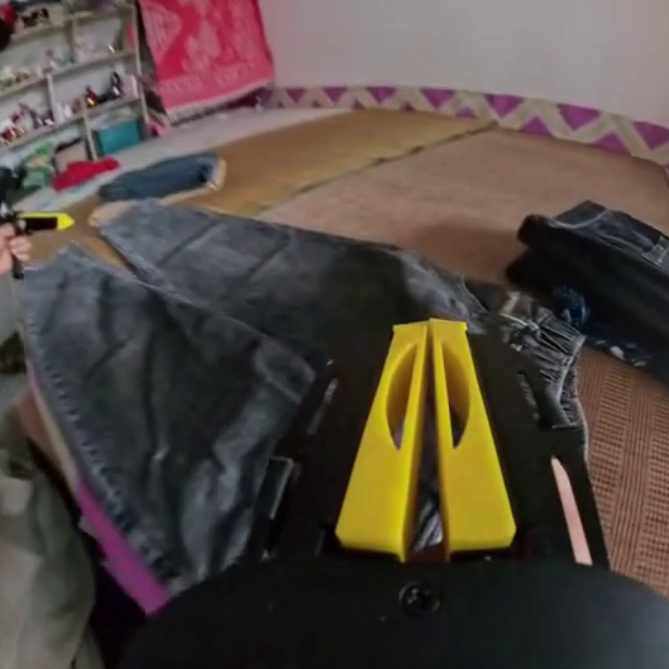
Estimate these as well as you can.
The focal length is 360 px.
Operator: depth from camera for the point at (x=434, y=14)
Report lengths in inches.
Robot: Approximately 88.6 in
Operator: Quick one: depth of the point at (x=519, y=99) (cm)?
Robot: Approximately 220.1 cm
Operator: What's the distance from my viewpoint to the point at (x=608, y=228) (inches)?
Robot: Approximately 25.3 in
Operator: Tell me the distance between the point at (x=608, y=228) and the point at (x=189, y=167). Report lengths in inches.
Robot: Approximately 66.5 in
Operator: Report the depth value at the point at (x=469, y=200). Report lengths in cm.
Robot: Approximately 117.7 cm
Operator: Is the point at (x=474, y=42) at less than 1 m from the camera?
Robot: No
